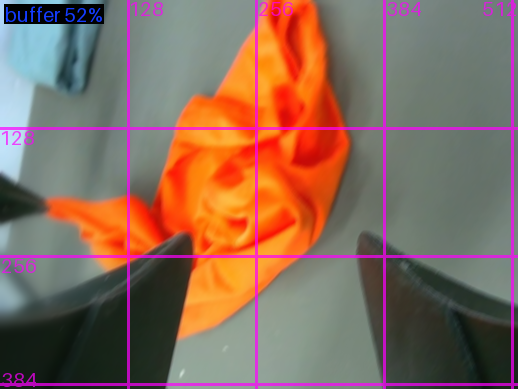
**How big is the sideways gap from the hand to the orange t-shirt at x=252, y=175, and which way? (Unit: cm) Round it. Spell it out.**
Two centimetres left

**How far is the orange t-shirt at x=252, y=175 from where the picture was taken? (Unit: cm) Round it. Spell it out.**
Thirty centimetres

